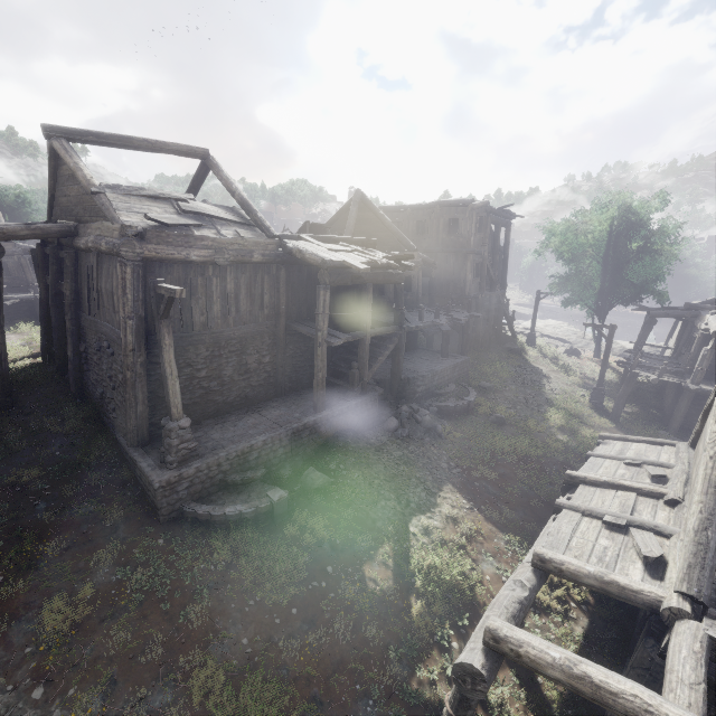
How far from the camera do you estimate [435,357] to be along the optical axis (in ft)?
65.4

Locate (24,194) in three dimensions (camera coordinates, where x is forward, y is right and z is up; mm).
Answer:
(33656, -31395, 15408)

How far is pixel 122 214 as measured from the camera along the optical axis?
32.0 feet

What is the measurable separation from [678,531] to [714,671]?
2.93m

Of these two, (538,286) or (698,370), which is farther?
(538,286)

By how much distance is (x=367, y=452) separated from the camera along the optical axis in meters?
13.1

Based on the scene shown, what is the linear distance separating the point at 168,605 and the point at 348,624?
3734mm

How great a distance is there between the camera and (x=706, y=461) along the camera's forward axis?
23.6 ft

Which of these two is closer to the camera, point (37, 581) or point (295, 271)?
point (37, 581)

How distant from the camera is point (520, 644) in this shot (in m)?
5.32

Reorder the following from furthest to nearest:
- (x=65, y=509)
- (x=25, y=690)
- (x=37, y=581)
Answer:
1. (x=65, y=509)
2. (x=37, y=581)
3. (x=25, y=690)

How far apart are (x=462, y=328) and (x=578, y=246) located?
1482 centimetres

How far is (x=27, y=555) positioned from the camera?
773cm

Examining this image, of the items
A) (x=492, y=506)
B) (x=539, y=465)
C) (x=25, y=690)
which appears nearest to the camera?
(x=25, y=690)

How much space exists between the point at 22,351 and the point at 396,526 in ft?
62.0

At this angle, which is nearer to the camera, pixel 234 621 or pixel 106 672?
pixel 106 672

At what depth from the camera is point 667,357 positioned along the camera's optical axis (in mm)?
22781

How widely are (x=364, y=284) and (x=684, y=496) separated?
1098cm

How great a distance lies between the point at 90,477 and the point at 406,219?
22405 mm

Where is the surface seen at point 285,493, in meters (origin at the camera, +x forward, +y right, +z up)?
(9.63, -1.94, -3.66)

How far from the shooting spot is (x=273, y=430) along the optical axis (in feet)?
37.8

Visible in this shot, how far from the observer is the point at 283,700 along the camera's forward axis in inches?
247

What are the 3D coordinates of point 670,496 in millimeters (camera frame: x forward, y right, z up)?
(8836, 7718, -3410)
